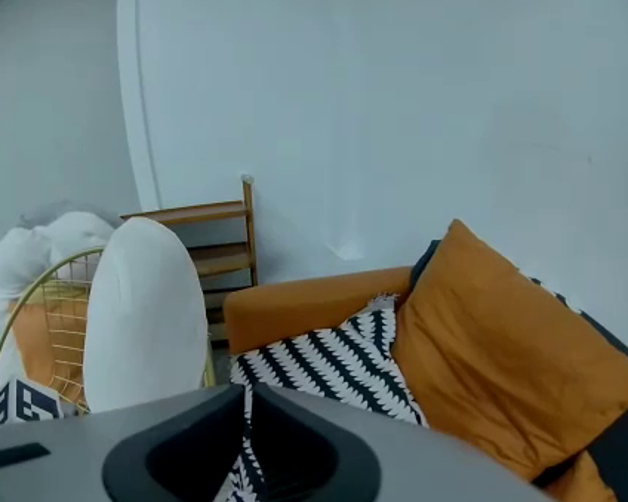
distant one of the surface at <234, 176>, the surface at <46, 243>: surface at <234, 176>
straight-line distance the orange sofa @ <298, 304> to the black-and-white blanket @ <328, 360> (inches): 6.3
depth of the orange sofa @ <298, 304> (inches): 21.9
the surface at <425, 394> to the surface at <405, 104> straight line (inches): 35.5
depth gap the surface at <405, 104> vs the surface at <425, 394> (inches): 12.9
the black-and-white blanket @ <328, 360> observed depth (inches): 20.8
